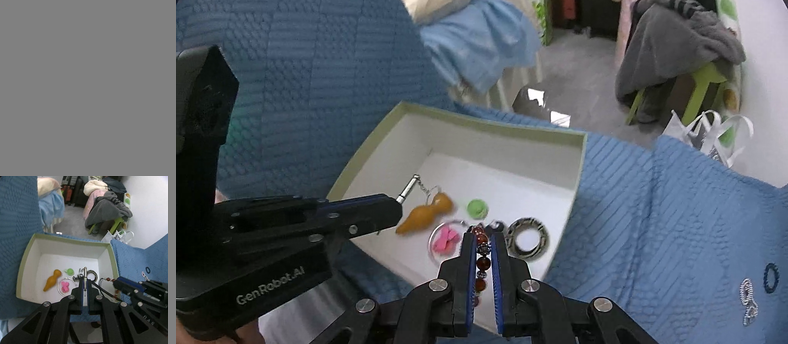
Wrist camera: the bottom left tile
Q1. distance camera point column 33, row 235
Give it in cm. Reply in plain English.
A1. The z-distance from the camera to point column 33, row 235 is 18.4cm.

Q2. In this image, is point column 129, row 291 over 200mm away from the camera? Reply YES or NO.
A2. NO

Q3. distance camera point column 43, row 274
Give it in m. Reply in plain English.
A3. From where the picture was taken, point column 43, row 274 is about 0.245m away.

